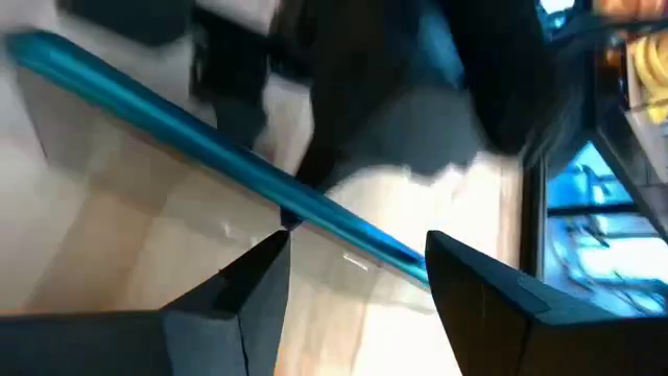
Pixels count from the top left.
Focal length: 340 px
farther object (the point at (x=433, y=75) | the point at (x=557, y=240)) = The point at (x=557, y=240)
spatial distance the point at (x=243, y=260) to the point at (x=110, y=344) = 45 millimetres
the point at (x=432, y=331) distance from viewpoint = 277 millimetres
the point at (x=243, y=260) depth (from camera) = 80 millimetres
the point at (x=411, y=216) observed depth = 279 millimetres
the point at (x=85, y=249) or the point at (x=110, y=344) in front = The point at (x=110, y=344)
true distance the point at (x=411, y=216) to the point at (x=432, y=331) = 96 millimetres
